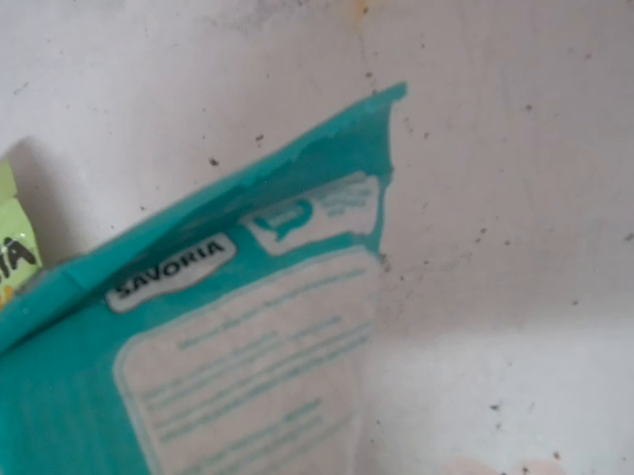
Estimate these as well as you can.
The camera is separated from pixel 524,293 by 13.6 cm.
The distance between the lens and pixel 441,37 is 13.9 cm.
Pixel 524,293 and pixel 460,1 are 7.9 cm apart.
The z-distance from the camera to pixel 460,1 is 13.8 cm.
